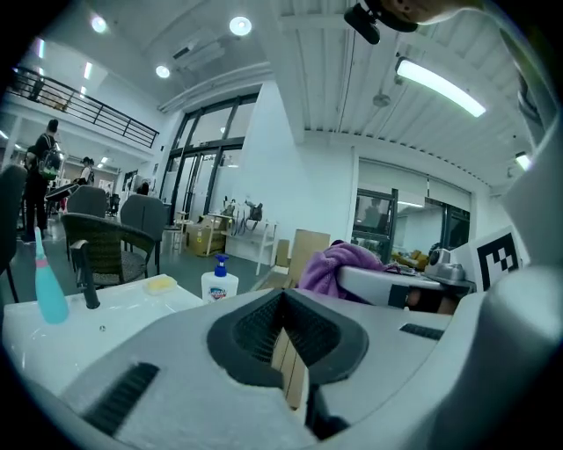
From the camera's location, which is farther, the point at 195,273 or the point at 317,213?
the point at 317,213

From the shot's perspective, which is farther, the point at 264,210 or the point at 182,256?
the point at 264,210

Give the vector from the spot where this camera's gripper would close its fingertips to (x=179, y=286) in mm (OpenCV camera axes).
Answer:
(-386, 191, 285)

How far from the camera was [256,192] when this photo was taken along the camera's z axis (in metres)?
2.58

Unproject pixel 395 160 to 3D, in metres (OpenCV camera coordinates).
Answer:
(2.297, -1.239, 2.042)

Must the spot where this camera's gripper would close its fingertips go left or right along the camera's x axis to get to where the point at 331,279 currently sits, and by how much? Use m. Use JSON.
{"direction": "right", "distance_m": 0.047}

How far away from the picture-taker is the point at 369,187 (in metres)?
2.31

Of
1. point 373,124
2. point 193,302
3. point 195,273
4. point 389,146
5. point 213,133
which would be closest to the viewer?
point 193,302

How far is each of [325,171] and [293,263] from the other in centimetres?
179.0

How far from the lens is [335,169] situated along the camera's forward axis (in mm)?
2282

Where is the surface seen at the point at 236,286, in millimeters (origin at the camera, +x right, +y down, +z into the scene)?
(-119, 173, 319)

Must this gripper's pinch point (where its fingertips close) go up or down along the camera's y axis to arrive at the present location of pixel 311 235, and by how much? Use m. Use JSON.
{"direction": "down", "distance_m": 0.200}

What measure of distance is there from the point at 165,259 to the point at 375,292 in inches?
89.72

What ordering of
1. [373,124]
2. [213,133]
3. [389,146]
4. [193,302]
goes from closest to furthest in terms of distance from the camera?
[193,302], [373,124], [389,146], [213,133]

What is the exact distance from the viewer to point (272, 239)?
2.19m

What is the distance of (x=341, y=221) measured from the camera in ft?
7.32

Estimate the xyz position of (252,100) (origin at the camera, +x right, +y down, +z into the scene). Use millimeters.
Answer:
(-866, -3707, 3165)

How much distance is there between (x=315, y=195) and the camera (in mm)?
2343

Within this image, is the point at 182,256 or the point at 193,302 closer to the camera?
the point at 193,302

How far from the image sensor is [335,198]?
2.27 metres

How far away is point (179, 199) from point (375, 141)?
17.142 ft

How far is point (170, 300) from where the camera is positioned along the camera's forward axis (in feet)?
1.03

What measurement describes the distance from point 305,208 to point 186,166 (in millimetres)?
3990

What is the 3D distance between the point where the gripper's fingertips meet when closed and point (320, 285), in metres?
0.05

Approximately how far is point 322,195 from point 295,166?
0.77m

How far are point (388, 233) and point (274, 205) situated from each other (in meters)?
2.36

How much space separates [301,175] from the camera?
7.905 feet
